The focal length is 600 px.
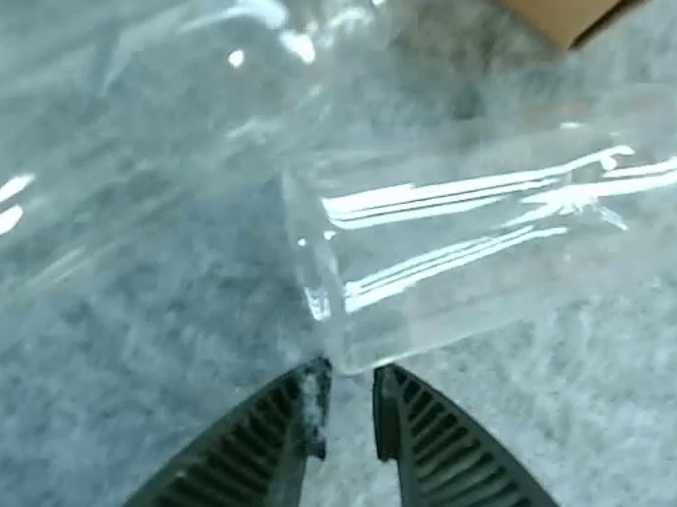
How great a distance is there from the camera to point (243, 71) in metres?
0.141

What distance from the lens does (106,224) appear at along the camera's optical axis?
0.436 ft

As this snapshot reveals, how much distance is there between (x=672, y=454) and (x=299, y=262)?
0.342ft

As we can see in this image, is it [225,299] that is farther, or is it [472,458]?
[225,299]

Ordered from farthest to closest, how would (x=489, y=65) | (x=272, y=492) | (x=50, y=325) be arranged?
(x=489, y=65)
(x=50, y=325)
(x=272, y=492)

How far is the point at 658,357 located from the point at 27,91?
0.159 metres

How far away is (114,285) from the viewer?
0.432 feet

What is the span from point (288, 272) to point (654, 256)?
0.305ft

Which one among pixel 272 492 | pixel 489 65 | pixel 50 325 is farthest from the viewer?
pixel 489 65

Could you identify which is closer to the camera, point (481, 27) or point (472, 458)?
point (472, 458)

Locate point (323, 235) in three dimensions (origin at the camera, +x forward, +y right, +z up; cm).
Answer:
(12.9, -0.3, 0.4)

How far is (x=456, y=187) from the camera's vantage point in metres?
0.133

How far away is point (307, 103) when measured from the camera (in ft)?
0.468

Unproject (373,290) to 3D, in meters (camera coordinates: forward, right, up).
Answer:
(0.128, 0.007, -0.008)

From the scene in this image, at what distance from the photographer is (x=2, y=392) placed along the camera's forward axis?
126 mm

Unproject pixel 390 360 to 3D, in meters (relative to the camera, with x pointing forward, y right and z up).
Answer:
(0.130, 0.011, -0.023)

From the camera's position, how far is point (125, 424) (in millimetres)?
128

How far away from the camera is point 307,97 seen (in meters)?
0.143

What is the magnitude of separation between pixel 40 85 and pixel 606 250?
0.134 m

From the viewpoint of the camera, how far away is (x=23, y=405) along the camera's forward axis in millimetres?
126

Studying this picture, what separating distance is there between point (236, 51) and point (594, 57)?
0.298 feet

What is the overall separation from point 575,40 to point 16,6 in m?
0.128

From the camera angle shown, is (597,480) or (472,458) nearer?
(472,458)
